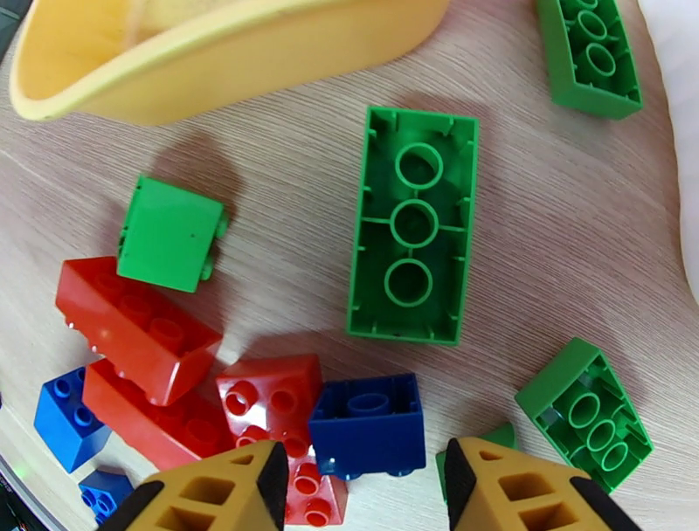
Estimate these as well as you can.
- what depth is the small dark blue plastic brick near (366,424) at
(a) 38.8 cm (b) 79.2 cm (c) 9.3 cm (d) 19.0 cm
- c
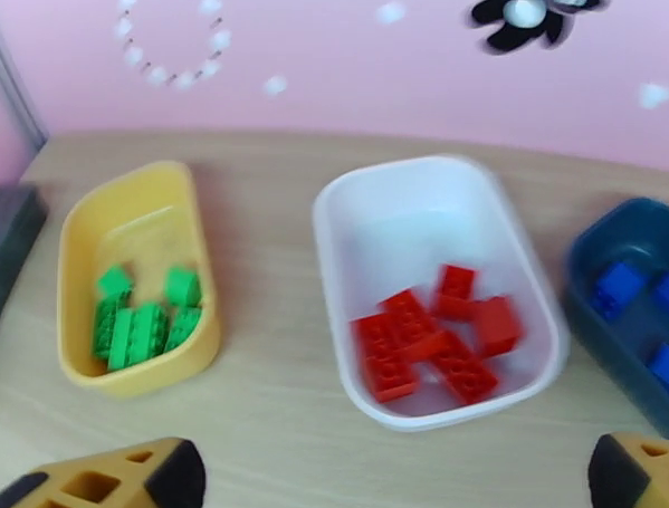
- what depth is the yellow tub near (135,210) at
(a) 30.7 cm (b) 51.5 cm
- b
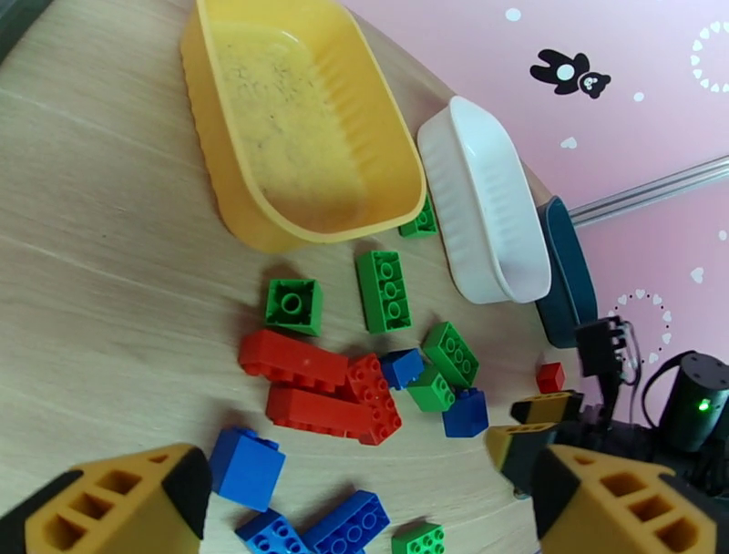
- what depth is the point at (377,363) at
(a) 40.8 cm (b) 27.9 cm (c) 13.1 cm (d) 19.1 cm
- b
